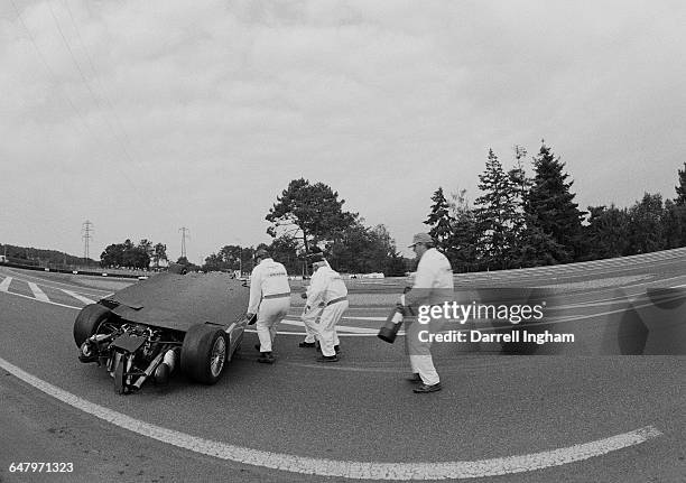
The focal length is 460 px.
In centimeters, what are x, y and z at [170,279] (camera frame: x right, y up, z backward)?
(-258, -57, -686)

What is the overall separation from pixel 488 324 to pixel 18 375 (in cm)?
670

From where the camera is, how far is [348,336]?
891cm

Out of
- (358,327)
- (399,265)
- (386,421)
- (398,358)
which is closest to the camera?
(386,421)

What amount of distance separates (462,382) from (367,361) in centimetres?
166

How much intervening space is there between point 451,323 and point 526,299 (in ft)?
11.8

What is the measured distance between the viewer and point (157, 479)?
3.11 metres

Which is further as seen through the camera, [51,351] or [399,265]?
[399,265]

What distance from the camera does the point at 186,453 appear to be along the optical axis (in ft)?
11.6

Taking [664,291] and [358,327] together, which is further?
[664,291]

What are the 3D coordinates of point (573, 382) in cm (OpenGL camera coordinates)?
(269, -165, -533)

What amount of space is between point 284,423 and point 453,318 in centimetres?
280

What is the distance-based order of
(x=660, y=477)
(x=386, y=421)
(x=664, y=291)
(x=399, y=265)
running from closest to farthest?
(x=660, y=477), (x=386, y=421), (x=664, y=291), (x=399, y=265)

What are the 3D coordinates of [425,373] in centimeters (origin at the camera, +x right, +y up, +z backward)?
(93, -149, -515)

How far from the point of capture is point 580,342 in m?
7.62

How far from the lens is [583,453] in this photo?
3439 millimetres

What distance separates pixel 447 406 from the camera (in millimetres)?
4637

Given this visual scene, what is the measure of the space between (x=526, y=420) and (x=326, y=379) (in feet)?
8.09

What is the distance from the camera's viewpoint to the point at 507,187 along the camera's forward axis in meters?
59.6

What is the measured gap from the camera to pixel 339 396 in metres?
5.03

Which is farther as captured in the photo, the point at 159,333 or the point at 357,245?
the point at 357,245

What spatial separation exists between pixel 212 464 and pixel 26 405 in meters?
2.49

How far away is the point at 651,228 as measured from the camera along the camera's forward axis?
61281mm
